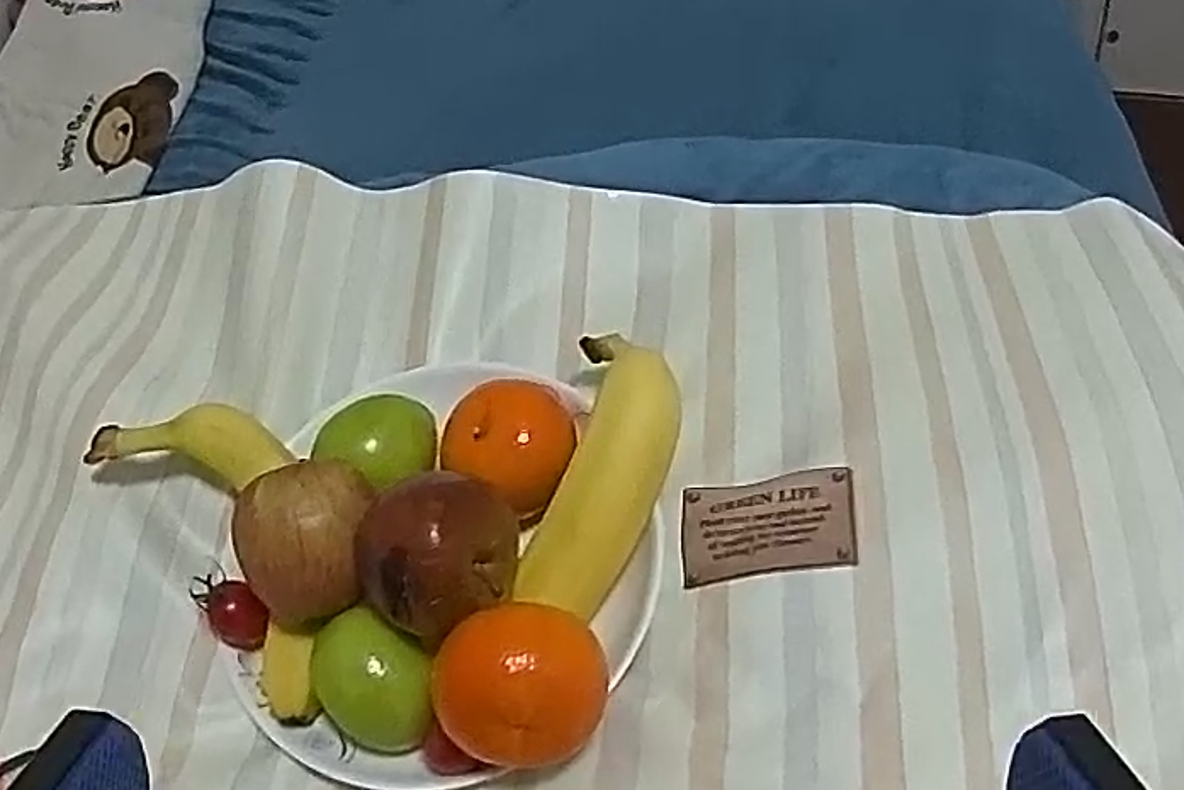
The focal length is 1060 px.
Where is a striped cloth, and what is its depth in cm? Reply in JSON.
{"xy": [1004, 626], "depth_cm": 36.2}
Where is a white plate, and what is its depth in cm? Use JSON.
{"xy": [627, 610], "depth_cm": 41.2}
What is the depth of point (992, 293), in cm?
48.8
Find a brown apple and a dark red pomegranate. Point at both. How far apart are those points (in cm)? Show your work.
Brown apple: at (304, 539), depth ≈ 39.4 cm
Dark red pomegranate: at (439, 553), depth ≈ 37.2 cm
Offset across the image ≈ 5.5 cm
Depth offset = 39.4 − 37.2 = 2.2 cm
Distance = √(offset across the image² + depth offset²) = √(5.5² + 2.2²) = 5.9 cm
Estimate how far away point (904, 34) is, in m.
1.16
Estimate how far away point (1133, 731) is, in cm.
32.4
